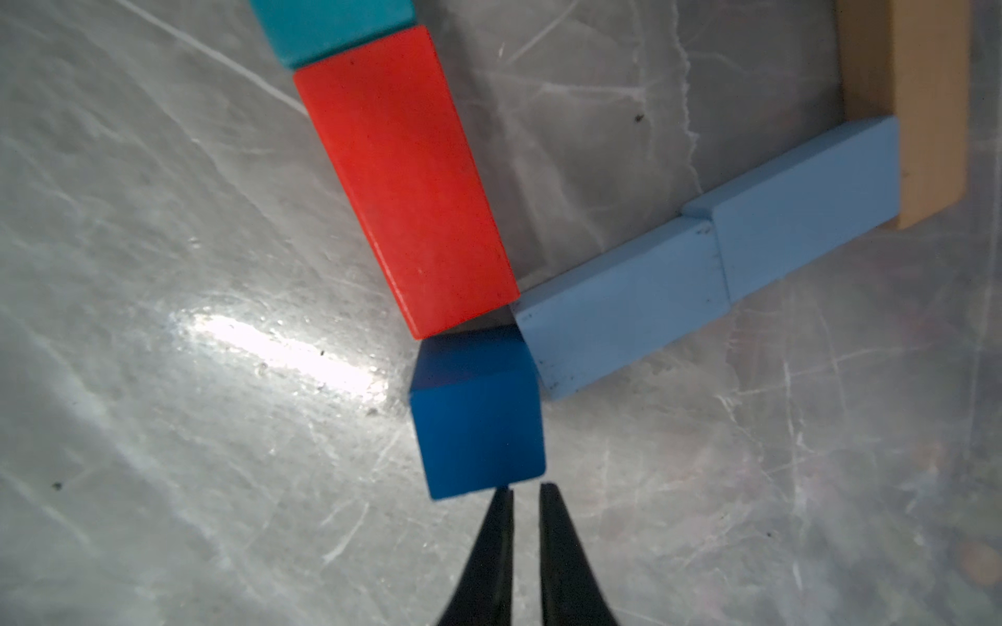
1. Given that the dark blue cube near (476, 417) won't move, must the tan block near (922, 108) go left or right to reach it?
Left.
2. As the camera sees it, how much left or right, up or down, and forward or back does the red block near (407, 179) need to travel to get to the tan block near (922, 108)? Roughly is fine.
141 millimeters to the right / 26 millimeters up / 20 millimeters forward.
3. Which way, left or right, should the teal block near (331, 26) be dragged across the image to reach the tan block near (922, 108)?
Right.
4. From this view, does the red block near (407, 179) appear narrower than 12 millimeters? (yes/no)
No.
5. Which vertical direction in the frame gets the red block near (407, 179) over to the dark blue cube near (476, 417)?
Down.
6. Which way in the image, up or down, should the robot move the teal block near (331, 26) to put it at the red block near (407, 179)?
Down.
